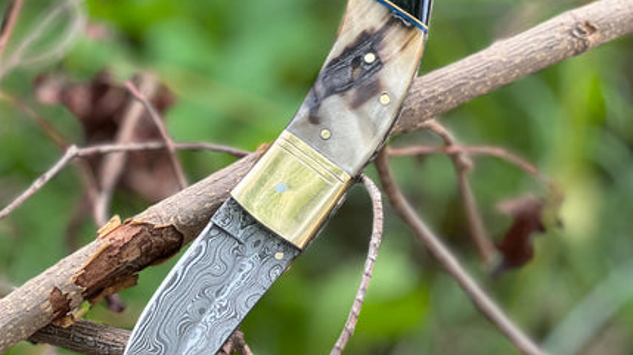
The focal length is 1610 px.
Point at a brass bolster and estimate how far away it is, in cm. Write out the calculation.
Pixel: (292, 189)
Edges: (253, 215), (332, 162)
Size in the image = sqrt((332 - 253)**2 + (215 - 162)**2) = 95 px
Actual size ~ 2.5 cm
Distance = focal length * actual size / size in the image = 1610 * 2.5 / 95 = 42.4 cm
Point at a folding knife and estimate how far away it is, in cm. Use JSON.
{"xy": [289, 174], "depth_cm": 42.6}
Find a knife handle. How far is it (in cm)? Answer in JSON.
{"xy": [353, 78], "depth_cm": 43.6}
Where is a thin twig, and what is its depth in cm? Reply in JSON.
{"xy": [346, 329], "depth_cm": 39.2}
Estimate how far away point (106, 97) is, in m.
0.549
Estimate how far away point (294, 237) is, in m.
0.426
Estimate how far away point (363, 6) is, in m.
0.443
